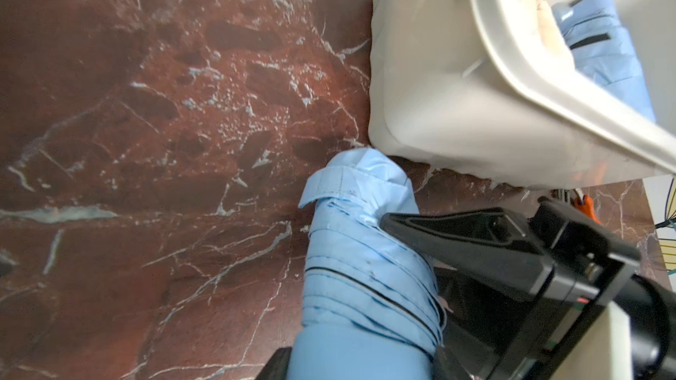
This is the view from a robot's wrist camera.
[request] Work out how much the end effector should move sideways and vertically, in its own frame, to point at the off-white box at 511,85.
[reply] 0.059 m right and 0.084 m up
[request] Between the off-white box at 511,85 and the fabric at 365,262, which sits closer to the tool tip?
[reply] fabric
